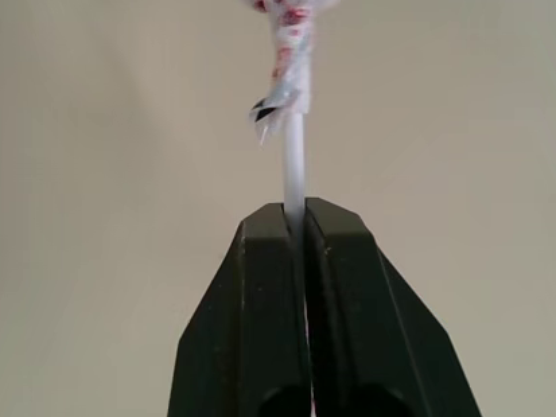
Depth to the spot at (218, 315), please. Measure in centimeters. Somewhere near 6.9 centimeters.
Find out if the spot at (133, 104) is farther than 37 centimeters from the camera no
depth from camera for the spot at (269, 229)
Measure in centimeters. That's 8.1 centimeters.
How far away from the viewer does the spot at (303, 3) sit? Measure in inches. 4.0 inches from the camera.
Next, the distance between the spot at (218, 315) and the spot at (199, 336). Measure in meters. Somewhere around 0.004 meters.
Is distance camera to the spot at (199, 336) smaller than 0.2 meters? yes
